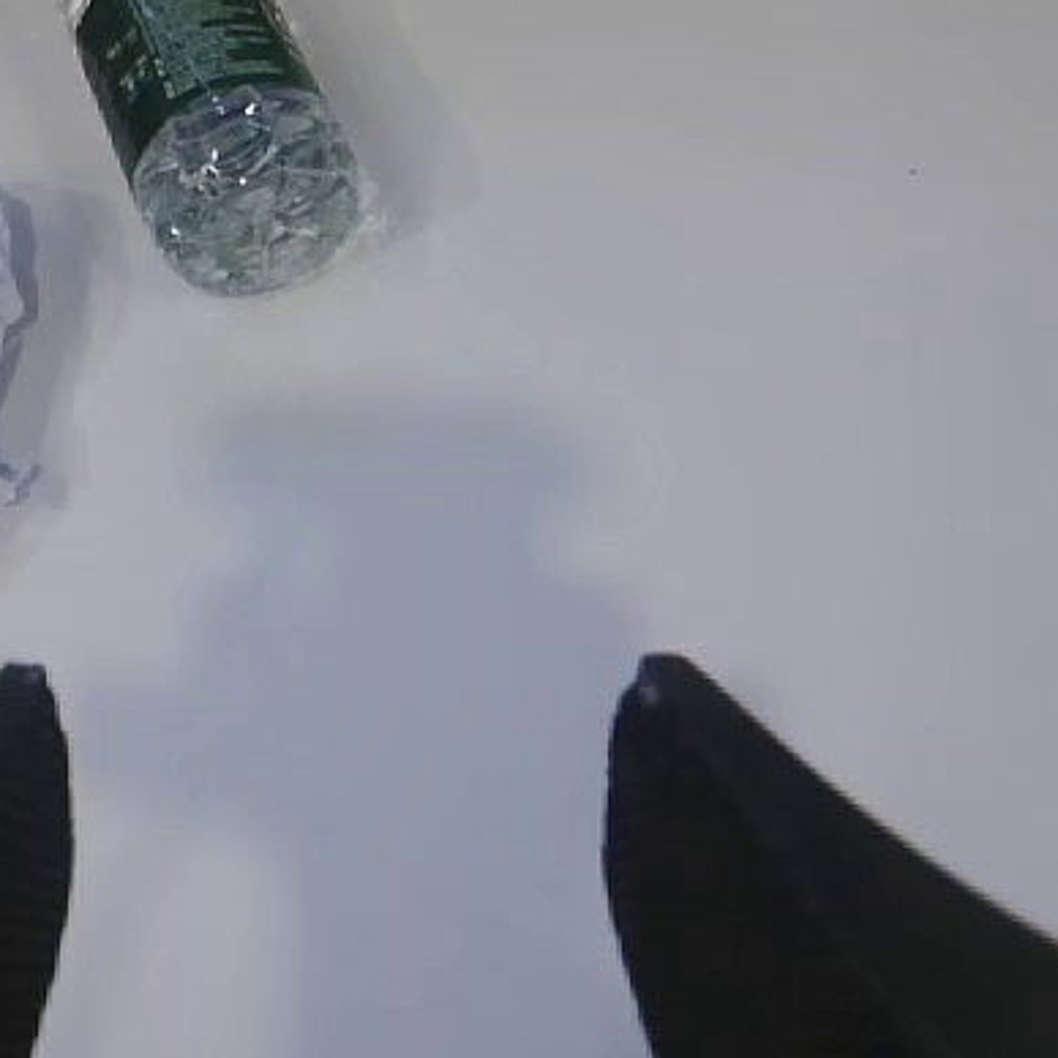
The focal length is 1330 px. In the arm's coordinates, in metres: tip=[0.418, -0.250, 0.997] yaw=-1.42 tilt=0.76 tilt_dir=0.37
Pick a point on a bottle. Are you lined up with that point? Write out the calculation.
Bottle: at (203, 74)
Where the gripper would land, going straight down: (496, 793)
Error right in the image ≈ -0.064 m
Error up in the image ≈ 0.179 m
Image right, in the arm's axes = (cos(yaw), sin(yaw)) = (cos(-1.42), sin(-1.42)) = (0.150, -0.989)
Image up, in the arm's axes = (-sin(yaw), cos(yaw)) = (0.989, 0.150)
Move = error right × image right + error up × image up = -0.064 × (0.150, -0.989) + 0.179 × (0.989, 0.150) = (0.167, 0.090) m
Target = tip + move = (0.418, -0.250) + (0.167, 0.090) = (0.585, -0.160) m
Length of the move = √(0.167² + 0.090²) = 0.190 m
Lined up (within 0.02 m)? 0.190 ≥ 0.02, so no
